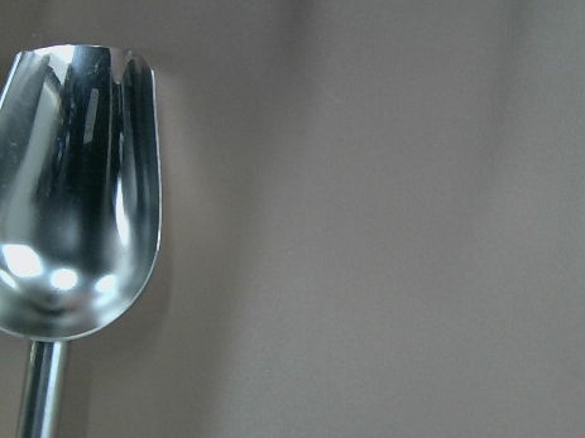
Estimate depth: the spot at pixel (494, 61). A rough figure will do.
About 289 mm.
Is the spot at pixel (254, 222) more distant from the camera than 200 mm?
Yes.
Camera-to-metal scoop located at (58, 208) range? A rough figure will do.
About 280 mm.
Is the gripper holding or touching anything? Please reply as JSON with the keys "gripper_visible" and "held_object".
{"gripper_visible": false, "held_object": "unknown"}
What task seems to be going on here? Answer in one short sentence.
It probably involves using or moving a scoop, but no clear action is visible.
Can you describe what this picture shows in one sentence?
A shiny metal scoop with its handle running out of the bottom of the frame is seen at the left, against a plain grey-brown surface.
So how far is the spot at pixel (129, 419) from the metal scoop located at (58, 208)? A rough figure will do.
About 122 mm.
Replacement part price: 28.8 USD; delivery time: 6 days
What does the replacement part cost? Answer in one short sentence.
The replacement part costs 28.8 USD.
